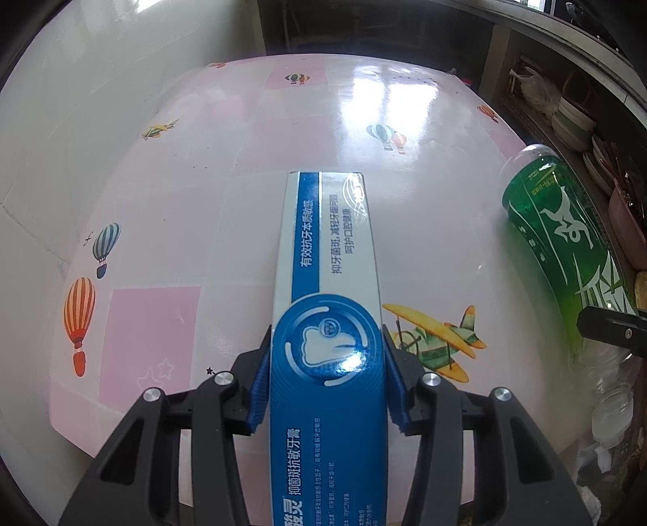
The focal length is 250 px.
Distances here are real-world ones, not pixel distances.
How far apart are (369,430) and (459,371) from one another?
7.0cm

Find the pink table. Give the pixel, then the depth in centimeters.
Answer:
(243, 182), 19.3 centimeters

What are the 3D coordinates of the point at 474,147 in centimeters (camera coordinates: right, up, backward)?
(16.6, 13.7, -21.2)

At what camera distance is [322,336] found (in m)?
0.107

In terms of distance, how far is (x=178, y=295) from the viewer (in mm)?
149

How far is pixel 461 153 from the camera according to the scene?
205 millimetres

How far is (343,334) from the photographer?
10.7 cm

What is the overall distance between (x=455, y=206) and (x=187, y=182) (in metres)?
0.236

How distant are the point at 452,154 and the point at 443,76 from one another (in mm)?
301

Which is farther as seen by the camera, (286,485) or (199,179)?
(199,179)

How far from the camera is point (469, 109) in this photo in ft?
0.842

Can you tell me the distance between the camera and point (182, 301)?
147mm

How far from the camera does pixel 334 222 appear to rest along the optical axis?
0.141 m

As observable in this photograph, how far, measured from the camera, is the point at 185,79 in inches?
14.84

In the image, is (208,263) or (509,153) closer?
(208,263)

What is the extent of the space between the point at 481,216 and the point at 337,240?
0.127 meters

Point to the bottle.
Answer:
(558, 227)

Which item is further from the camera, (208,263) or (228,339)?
(208,263)

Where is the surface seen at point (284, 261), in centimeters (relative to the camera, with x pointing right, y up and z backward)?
(-2.0, 0.6, -12.8)
